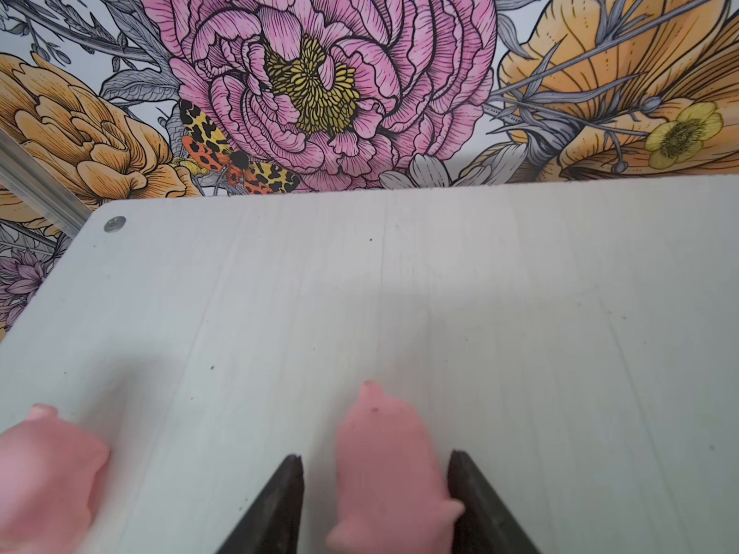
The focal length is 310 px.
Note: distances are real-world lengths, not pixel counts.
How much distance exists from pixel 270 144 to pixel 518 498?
1.369 feet

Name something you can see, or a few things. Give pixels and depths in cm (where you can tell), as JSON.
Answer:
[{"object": "shelf", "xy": [564, 312], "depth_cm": 12.1}, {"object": "pig", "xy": [389, 479]}]

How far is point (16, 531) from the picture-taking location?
8.1 cm

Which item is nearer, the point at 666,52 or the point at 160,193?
the point at 666,52

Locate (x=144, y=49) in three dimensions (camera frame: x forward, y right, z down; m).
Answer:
(0.340, -0.233, -0.221)

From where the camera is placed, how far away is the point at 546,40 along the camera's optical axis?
27.6 cm

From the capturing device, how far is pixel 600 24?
261mm

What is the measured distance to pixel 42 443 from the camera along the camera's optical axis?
0.094m

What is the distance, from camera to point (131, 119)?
0.409 m

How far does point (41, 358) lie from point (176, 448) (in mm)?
85

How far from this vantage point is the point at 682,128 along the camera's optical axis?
30.8cm

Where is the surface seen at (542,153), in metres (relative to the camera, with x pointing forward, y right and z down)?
(0.351, 0.195, -0.128)

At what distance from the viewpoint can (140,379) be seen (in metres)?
0.127

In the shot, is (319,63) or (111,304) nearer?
(111,304)

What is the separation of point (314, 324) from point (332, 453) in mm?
48

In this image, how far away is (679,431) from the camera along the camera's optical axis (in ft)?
0.309

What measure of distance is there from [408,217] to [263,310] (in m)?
0.082

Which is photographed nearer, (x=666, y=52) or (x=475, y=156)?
(x=666, y=52)
